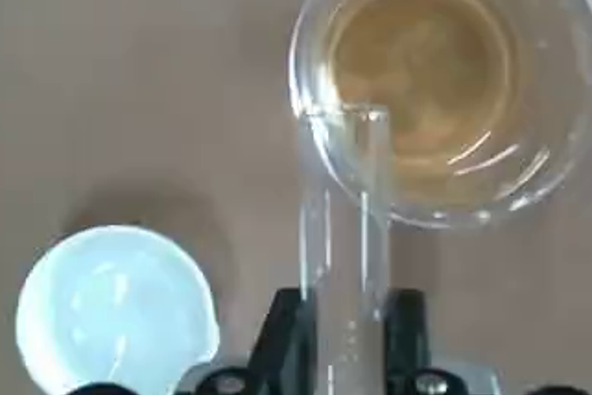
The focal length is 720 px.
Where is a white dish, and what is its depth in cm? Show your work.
Pixel: (115, 312)
Opposite edges: (18, 306), (216, 321)
Size in the image = sqrt((216 - 18)**2 + (321 - 306)**2) = 199 px
True size ~ 6.8 cm
Depth = focal length * true size / size in the image = 720 * 6.8 / 199 = 24.6 cm
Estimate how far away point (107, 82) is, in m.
0.26
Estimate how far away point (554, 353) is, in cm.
27.8
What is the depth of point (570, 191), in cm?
27.6
